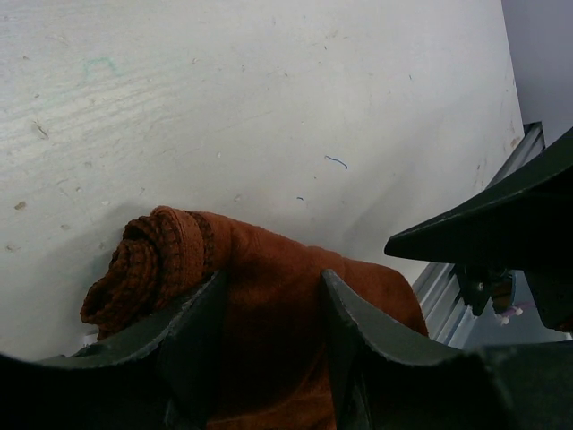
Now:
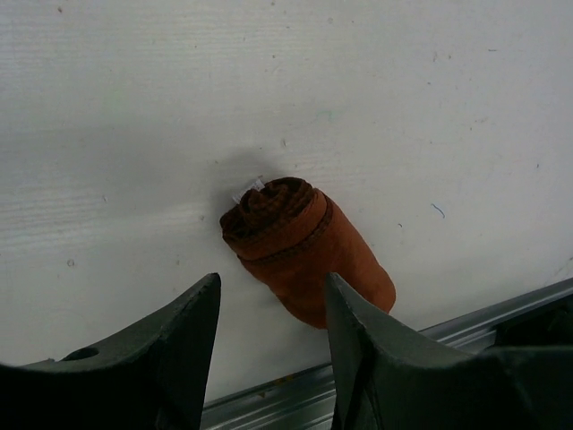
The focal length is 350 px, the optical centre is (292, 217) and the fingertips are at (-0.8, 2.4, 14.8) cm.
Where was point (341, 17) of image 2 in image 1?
out of view
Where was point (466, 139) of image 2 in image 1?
[326, 61]
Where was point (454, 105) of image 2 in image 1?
[292, 20]
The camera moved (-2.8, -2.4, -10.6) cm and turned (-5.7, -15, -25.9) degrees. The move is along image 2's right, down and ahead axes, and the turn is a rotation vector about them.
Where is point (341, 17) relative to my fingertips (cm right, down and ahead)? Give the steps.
In image 1: out of view, so can't triangulate
Depth by eye ≈ 23.8 cm
Right of the camera ≈ 3.4 cm
Down from the camera ≈ -13.8 cm
From the fingertips = (right, down, depth) − fingertips = (3.4, -13.8, 23.8) − (-0.8, 2.4, 14.8) = (4.2, -16.2, 9.0) cm
Would closing now pinch that exact spot? no
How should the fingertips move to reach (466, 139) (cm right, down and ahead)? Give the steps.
In image 1: (326, 61)
Lens distortion: small
With the camera's turn undone = (326, 61) rotated by (5.7, 15, 25.9) degrees = (510, 59)
Disparity in y = 59 − 139 = -80 px
Pixels from centre = 59 − 217 = -158 px
Depth = (focal length × move down − pixels from centre × move ahead) / disparity = (350 × (-2.4) − (-158) × (-10.6)) / (-80) = (-840 − 1674.8) / (-80) = -2514.8 / (-80) = 31.4 cm
Right of the camera ≈ 15.8 cm
Down from the camera ≈ -7.1 cm
From the fingertips = (right, down, depth) − fingertips = (15.8, -7.1, 31.4) − (-0.8, 2.4, 14.8) = (16.6, -9.5, 16.6) cm
Would closing now pinch that exact spot? no
